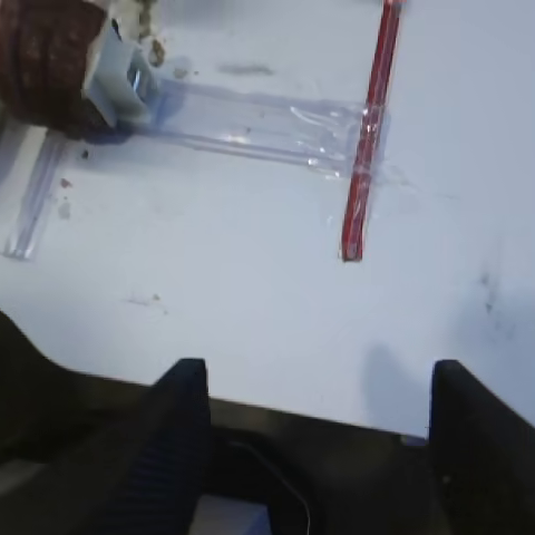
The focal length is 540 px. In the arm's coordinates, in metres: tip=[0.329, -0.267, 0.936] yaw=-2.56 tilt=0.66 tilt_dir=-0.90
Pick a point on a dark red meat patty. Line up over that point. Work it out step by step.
Dark red meat patty: pixel (45, 57)
Spot straight below the gripper: (336, 404)
Error right in the image ≈ -0.128 m
Error up in the image ≈ 0.148 m
Image right, in the arm's axes = (cos(yaw), sin(yaw)) = (cos(-2.56), sin(-2.56)) = (-0.836, -0.549)
Image up, in the arm's axes = (-sin(yaw), cos(yaw)) = (0.549, -0.836)
Move = error right × image right + error up × image up = -0.128 × (-0.836, -0.549) + 0.148 × (0.549, -0.836) = (0.188, -0.053) m
Goal = tip + move = (0.329, -0.267) + (0.188, -0.053) = (0.517, -0.320) m
Length of the move = √(0.188² + (-0.053)²) = 0.195 m
Lined up before the move (within 0.02 m)? 0.195 ≥ 0.02, so no
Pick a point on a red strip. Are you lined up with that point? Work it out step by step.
Red strip: pixel (368, 134)
Spot straight below the gripper: (336, 404)
Error right in the image ≈ 0.017 m
Error up in the image ≈ 0.141 m
Image right, in the arm's axes = (cos(yaw), sin(yaw)) = (cos(-2.56), sin(-2.56)) = (-0.836, -0.549)
Image up, in the arm's axes = (-sin(yaw), cos(yaw)) = (0.549, -0.836)
Move = error right × image right + error up × image up = 0.017 × (-0.836, -0.549) + 0.141 × (0.549, -0.836) = (0.063, -0.127) m
Goal = tip + move = (0.329, -0.267) + (0.063, -0.127) = (0.392, -0.394) m
Length of the move = √(0.063² + (-0.127)²) = 0.142 m
Lined up (within 0.02 m)? 0.142 ≥ 0.02, so no
